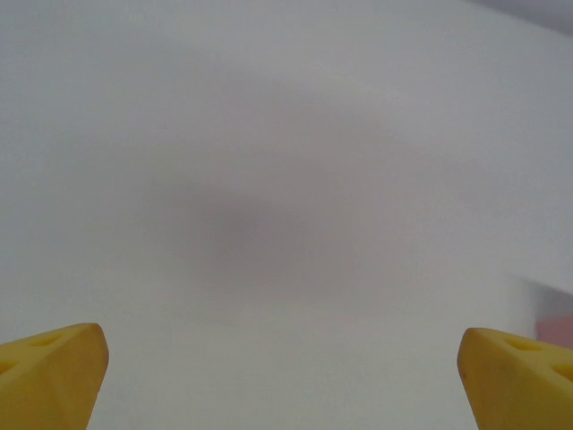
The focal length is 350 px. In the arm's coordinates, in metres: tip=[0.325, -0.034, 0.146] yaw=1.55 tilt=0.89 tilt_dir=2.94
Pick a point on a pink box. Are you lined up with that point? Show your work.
Pink box: at (557, 331)
Going straight down, the gripper lands at: (240, 358)
Gap right in the picture: about 0.227 m
Gap up in the picture: about 0.021 m
Picture right, in the arm's axes = (cos(yaw), sin(yaw)) = (cos(1.55), sin(1.55)) = (0.021, 1.000)
Picture up, in the arm's axes = (-sin(yaw), cos(yaw)) = (-1.000, 0.021)
Move = gap right * picture right + gap up * picture up = 0.227 * (0.021, 1.000) + 0.021 * (-1.000, 0.021) = (-0.016, 0.227) m
Goal = tip + move = (0.325, -0.034) + (-0.016, 0.227) = (0.309, 0.193) m
Length of the move = sqrt((-0.016)^2 + 0.227^2) = 0.228 m
Lined up (within 0.02 m)? 0.228 >= 0.02, so no
